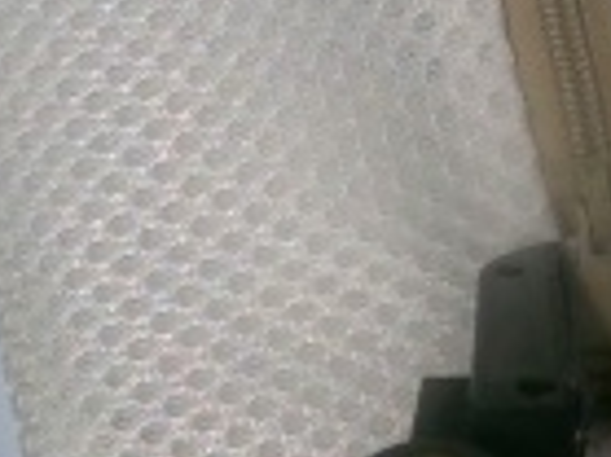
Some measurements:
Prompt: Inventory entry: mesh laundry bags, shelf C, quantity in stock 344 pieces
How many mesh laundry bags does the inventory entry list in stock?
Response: The entry lists 344 pieces in stock.

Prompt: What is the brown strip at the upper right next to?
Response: The white mesh material

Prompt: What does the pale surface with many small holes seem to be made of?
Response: Mesh fabric

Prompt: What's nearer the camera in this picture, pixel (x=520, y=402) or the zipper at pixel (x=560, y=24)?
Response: pixel (x=520, y=402)

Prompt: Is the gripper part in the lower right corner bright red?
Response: No, it's dark grey or black.

